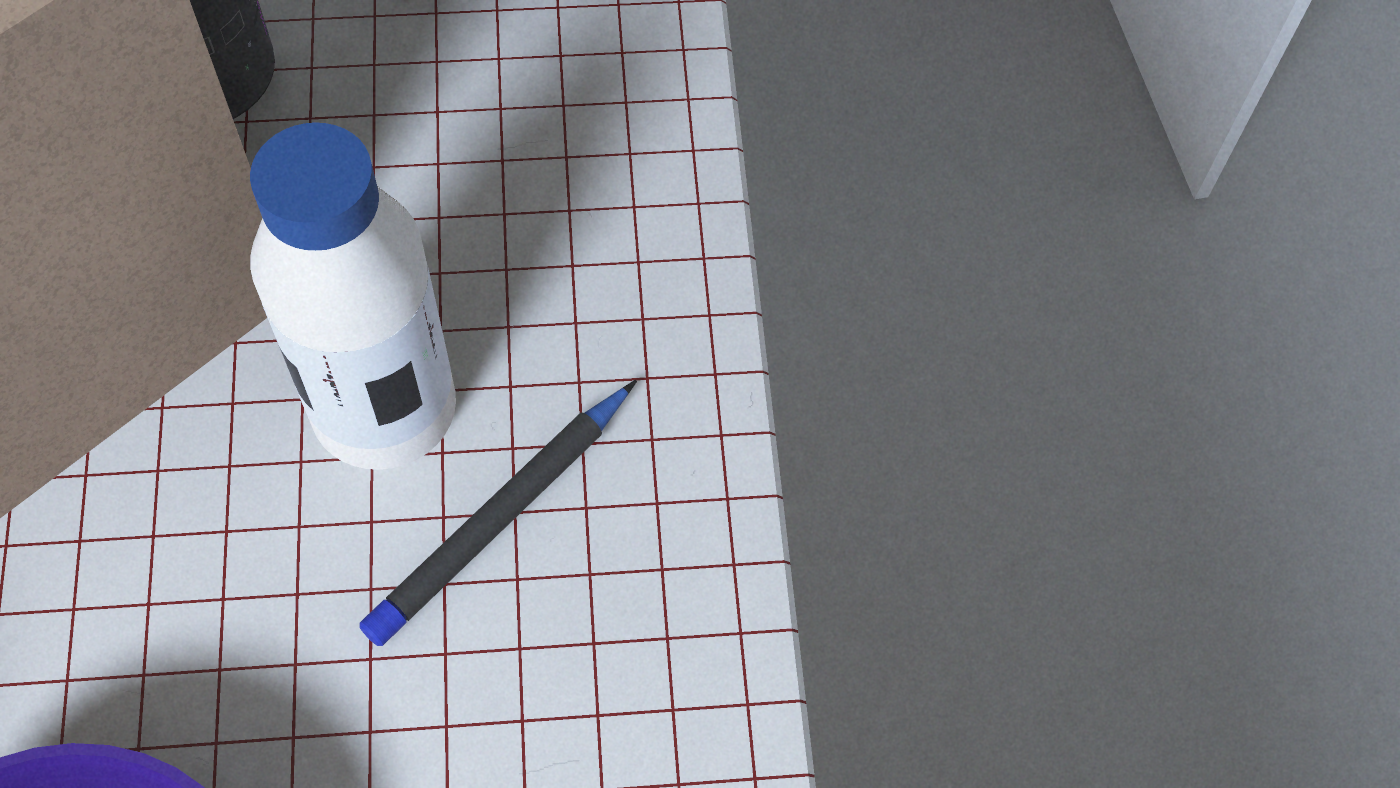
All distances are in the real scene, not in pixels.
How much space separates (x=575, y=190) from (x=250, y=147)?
11.3 cm

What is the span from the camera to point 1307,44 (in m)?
1.670

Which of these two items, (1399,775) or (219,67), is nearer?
(219,67)

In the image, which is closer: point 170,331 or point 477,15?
point 170,331

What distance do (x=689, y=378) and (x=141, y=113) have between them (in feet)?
0.616

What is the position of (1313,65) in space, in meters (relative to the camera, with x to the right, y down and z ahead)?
(0.603, -0.323, 1.659)

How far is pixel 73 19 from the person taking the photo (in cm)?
39.7

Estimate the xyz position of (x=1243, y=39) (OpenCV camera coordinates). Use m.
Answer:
(0.459, -0.300, 1.427)

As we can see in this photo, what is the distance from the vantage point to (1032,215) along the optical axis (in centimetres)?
156.9

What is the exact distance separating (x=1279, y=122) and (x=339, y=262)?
1.379 m

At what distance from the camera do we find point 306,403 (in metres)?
0.498

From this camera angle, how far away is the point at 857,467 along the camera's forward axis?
144.6 centimetres

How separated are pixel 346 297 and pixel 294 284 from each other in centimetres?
1.4

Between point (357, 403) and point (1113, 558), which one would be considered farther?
point (1113, 558)

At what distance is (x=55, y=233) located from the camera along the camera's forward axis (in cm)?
44.3

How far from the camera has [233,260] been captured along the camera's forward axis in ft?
1.676

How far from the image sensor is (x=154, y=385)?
525 mm
